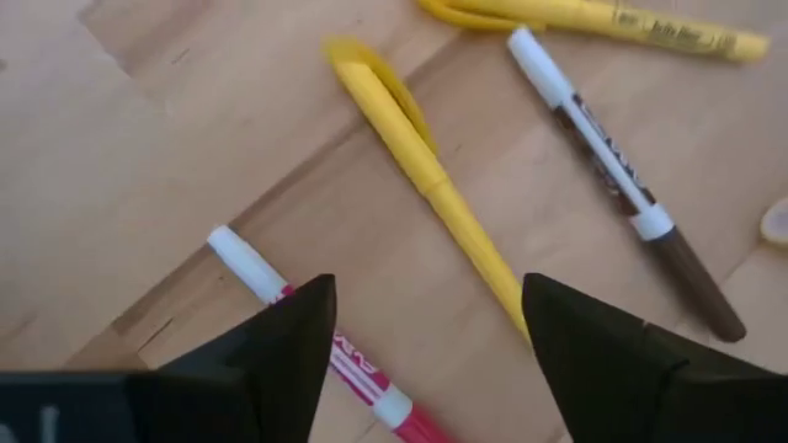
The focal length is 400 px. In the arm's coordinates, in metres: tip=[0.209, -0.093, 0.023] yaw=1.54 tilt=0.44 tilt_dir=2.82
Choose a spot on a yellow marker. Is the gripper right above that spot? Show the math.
Yellow marker: pixel (424, 172)
Where the gripper would land: (411, 284)
Gap right in the picture ≈ 0.004 m
Gap up in the picture ≈ 0.040 m
Picture right, in the arm's axes = (cos(yaw), sin(yaw)) = (cos(1.54), sin(1.54)) = (0.031, 1.000)
Picture up, in the arm's axes = (-sin(yaw), cos(yaw)) = (-1.000, 0.031)
Move = gap right × picture right + gap up × picture up = 0.004 × (0.031, 1.000) + 0.040 × (-1.000, 0.031) = (-0.040, 0.005) m
Target = tip + move = (0.209, -0.093) + (-0.040, 0.005) = (0.169, -0.088) m
Distance to move = √((-0.040)² + 0.005²) = 0.040 m
Lined up (within 0.02 m)? 0.040 ≥ 0.02, so no
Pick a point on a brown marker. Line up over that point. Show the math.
Brown marker: pixel (622, 196)
Where the gripper would land: (411, 284)
Gap right in the picture ≈ 0.079 m
Gap up in the picture ≈ 0.032 m
Picture right, in the arm's axes = (cos(yaw), sin(yaw)) = (cos(1.54), sin(1.54)) = (0.031, 1.000)
Picture up, in the arm's axes = (-sin(yaw), cos(yaw)) = (-1.000, 0.031)
Move = gap right × picture right + gap up × picture up = 0.079 × (0.031, 1.000) + 0.032 × (-1.000, 0.031) = (-0.030, 0.080) m
Target = tip + move = (0.209, -0.093) + (-0.030, 0.080) = (0.179, -0.013) m
Distance to move = √((-0.030)² + 0.080²) = 0.085 m
Already lined up (within 0.02 m)? 0.085 ≥ 0.02, so no
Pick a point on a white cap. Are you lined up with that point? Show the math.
White cap: pixel (246, 262)
Where the gripper would land: (411, 284)
Gap right in the picture ≈ -0.058 m
Gap up in the picture ≈ 0.008 m
Picture right, in the arm's axes = (cos(yaw), sin(yaw)) = (cos(1.54), sin(1.54)) = (0.031, 1.000)
Picture up, in the arm's axes = (-sin(yaw), cos(yaw)) = (-1.000, 0.031)
Move = gap right × picture right + gap up × picture up = -0.058 × (0.031, 1.000) + 0.008 × (-1.000, 0.031) = (-0.010, -0.058) m
Target = tip + move = (0.209, -0.093) + (-0.010, -0.058) = (0.199, -0.151) m
Distance to move = √((-0.010)² + (-0.058)²) = 0.059 m
Lined up (within 0.02 m)? 0.059 ≥ 0.02, so no
